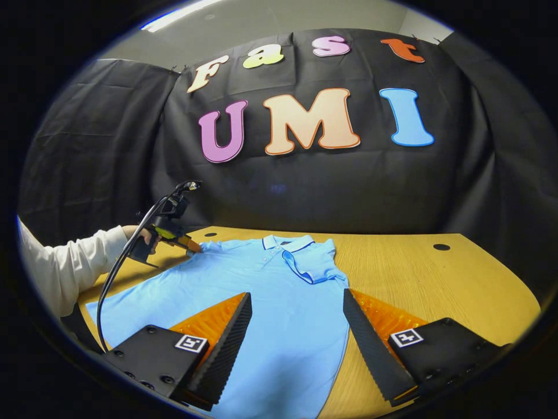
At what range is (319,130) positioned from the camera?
2.049 feet

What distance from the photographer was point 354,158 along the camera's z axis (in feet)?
1.951

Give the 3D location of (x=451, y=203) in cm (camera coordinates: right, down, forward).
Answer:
(63.8, -3.3, 46.6)

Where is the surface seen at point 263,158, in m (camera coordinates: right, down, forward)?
(-0.067, -0.231, 0.721)

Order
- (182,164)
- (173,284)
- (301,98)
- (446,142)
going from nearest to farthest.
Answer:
(173,284), (446,142), (301,98), (182,164)

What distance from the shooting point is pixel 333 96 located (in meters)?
0.578

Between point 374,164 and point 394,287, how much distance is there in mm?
469

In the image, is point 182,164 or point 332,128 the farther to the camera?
point 182,164

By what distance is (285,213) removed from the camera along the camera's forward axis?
74.3cm

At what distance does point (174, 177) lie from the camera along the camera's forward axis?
0.908 meters

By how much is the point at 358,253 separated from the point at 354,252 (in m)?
0.017

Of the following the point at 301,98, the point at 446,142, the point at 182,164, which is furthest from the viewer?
the point at 182,164

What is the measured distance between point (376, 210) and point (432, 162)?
12.09 inches

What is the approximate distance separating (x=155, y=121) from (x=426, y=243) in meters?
1.479

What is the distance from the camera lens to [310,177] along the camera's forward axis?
672 millimetres

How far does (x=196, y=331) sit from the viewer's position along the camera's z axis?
77 millimetres

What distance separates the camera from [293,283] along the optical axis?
34.8cm

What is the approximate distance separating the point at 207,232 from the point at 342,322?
701mm

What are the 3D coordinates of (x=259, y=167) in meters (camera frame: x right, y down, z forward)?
(-0.081, -0.191, 0.735)

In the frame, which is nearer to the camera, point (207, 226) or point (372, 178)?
point (372, 178)

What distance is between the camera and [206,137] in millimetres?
785

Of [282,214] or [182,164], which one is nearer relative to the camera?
[282,214]

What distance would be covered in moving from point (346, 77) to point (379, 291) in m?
0.839
